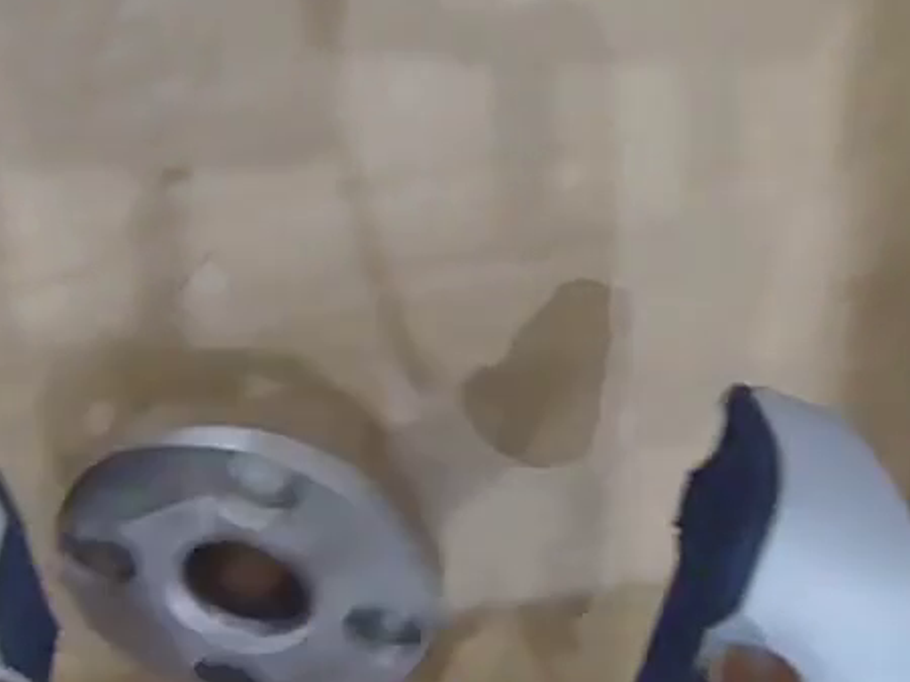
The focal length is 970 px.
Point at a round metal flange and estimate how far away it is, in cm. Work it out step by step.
Pixel: (243, 587)
Opposite edges: (65, 500), (435, 633)
Span in the image = √((435 − 65)² + (633 − 500)²) = 393 px
Actual span ≈ 6.1 cm
Depth = focal length × actual span ÷ span in the image = 970 × 6.1 ÷ 393 = 15.1 cm
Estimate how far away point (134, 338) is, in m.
0.144
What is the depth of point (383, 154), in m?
0.133
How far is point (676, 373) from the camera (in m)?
0.152
